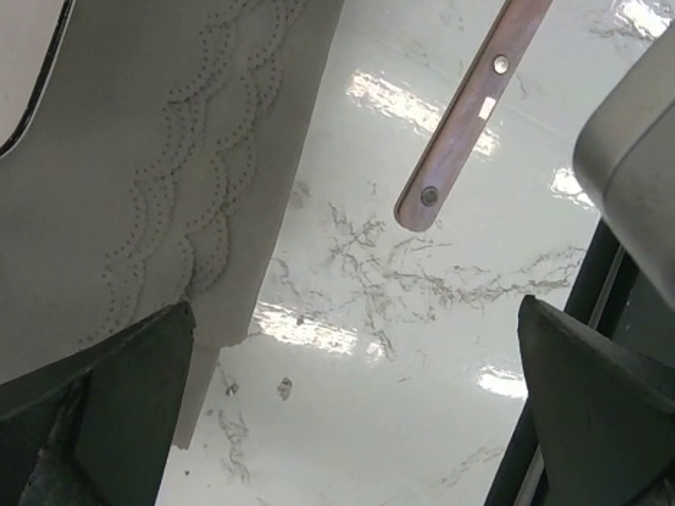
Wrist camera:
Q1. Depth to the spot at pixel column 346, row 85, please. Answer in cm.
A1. 25.4 centimeters

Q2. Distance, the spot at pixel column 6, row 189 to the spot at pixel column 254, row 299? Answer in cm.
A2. 10.3 centimeters

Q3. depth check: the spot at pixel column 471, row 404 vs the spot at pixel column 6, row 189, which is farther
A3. the spot at pixel column 471, row 404

